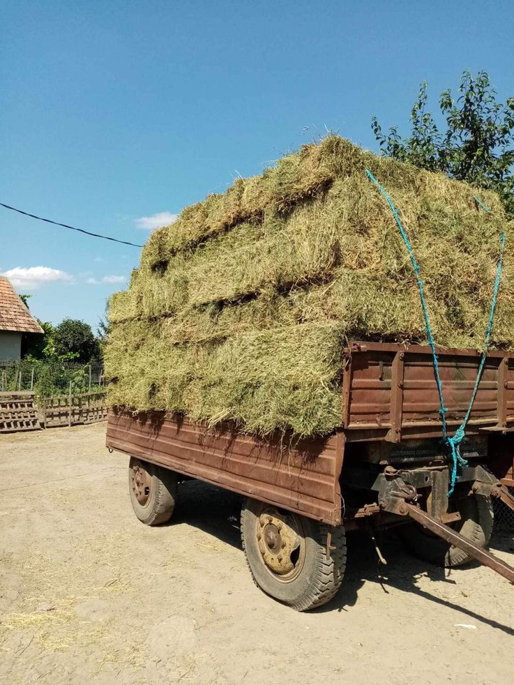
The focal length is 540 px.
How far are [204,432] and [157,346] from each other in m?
1.50

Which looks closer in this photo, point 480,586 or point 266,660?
point 266,660

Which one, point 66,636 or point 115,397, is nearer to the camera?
point 66,636

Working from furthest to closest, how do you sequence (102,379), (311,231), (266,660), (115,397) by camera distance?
(102,379)
(115,397)
(311,231)
(266,660)

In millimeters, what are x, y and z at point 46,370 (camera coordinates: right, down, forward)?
(-7816, 1021, 20028)

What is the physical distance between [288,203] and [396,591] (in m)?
3.59

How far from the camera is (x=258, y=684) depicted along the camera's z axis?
332 centimetres

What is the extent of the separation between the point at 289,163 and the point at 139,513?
4.78 metres

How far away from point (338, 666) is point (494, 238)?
153 inches

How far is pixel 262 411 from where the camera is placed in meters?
4.16

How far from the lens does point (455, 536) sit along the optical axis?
3752 millimetres

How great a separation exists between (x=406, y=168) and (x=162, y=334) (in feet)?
10.6

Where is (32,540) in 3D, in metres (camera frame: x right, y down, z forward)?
(-2.58, 2.28, 6.19)

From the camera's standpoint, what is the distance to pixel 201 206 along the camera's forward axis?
6.31 m

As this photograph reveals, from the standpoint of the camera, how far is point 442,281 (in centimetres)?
458

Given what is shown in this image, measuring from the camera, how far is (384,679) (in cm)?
335

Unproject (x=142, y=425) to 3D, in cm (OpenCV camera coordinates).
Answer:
(-142, 103, 670)

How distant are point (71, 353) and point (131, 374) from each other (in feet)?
78.2

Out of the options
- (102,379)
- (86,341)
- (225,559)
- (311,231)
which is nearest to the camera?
(311,231)

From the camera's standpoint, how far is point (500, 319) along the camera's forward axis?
503 centimetres

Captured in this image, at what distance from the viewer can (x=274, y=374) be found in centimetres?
407

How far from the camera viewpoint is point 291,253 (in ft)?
14.6
